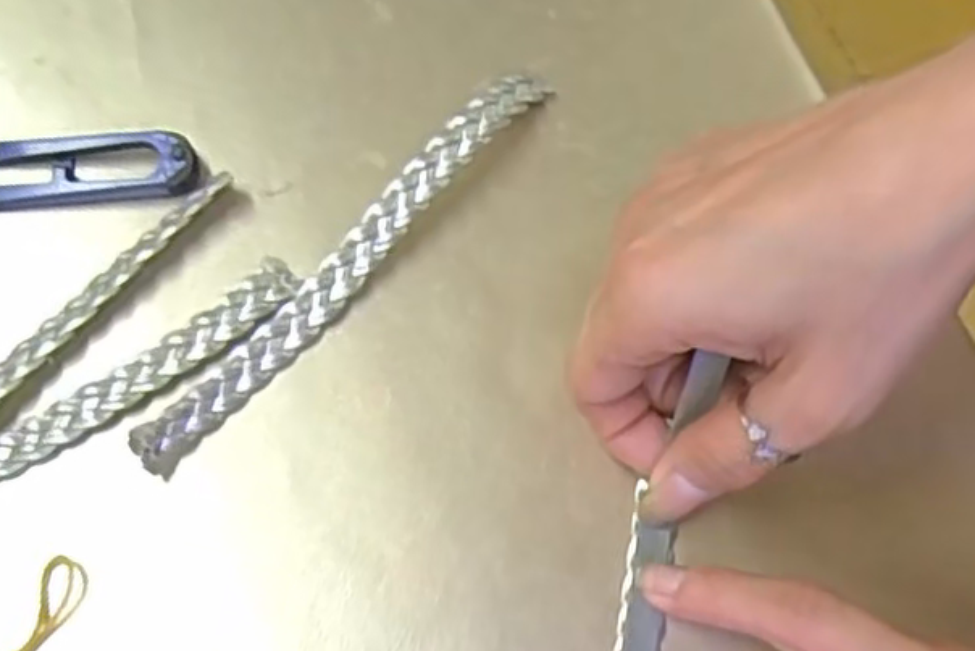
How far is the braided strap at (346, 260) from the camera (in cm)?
29.9
